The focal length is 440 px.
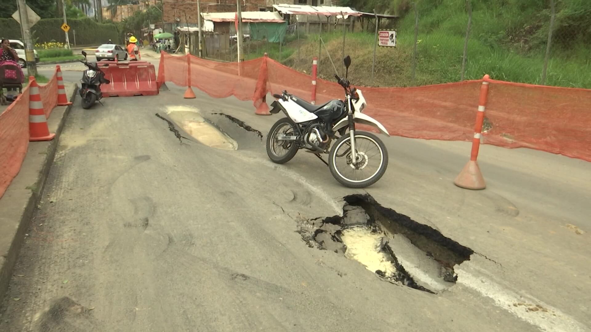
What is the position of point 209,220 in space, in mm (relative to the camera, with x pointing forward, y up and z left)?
(4500, -555, 879)

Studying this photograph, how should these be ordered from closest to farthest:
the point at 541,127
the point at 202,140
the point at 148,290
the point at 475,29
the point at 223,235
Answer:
the point at 148,290
the point at 223,235
the point at 541,127
the point at 202,140
the point at 475,29

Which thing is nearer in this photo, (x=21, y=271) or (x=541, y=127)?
(x=21, y=271)

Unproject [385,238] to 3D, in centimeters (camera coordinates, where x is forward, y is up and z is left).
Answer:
(443, -73, -90)

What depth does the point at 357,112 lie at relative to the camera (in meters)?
5.85

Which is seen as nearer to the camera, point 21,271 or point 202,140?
point 21,271

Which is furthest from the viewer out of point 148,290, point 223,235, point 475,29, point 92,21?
point 92,21

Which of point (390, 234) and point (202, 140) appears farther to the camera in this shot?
point (202, 140)

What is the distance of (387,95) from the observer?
7609 mm

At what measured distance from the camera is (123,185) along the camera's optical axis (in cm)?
549

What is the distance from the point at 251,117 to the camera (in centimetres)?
999

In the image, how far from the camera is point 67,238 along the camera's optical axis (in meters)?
4.06

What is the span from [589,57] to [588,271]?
12.0 m

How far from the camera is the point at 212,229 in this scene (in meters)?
4.29

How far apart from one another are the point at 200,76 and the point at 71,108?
3.73m

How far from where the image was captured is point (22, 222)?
4.08 m

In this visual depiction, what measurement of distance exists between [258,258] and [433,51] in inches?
574

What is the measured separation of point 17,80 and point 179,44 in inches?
1631

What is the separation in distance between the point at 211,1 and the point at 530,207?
194ft

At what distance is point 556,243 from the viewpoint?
13.8 ft

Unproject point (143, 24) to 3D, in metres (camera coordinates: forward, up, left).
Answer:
(71.69, 23.06, 24.76)

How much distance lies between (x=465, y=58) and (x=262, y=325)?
12.0 meters

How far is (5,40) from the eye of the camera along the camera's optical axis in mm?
11734
